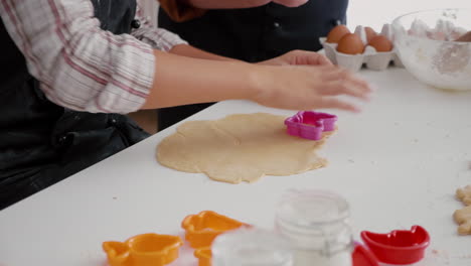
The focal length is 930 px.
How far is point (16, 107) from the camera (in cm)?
155.6
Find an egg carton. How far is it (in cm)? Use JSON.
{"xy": [366, 55], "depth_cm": 190.7}
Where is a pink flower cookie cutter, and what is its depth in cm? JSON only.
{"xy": [310, 124], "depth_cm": 160.2}
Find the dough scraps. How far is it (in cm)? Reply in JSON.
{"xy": [239, 149], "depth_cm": 150.3}
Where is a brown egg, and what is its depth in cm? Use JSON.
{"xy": [350, 44], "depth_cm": 188.4}
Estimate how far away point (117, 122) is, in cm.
176.3
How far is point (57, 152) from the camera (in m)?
1.624
